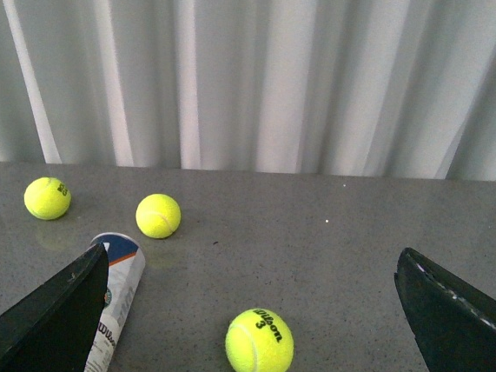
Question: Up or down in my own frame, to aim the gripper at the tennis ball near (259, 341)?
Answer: Shift down.

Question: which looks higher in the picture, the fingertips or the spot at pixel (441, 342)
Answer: The fingertips are higher in the picture.

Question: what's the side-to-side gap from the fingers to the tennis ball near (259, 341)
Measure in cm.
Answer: 3.0 centimeters to the right.

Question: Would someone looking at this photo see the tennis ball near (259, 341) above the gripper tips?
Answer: No.

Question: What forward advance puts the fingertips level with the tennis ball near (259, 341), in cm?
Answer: 12.6 centimeters more.

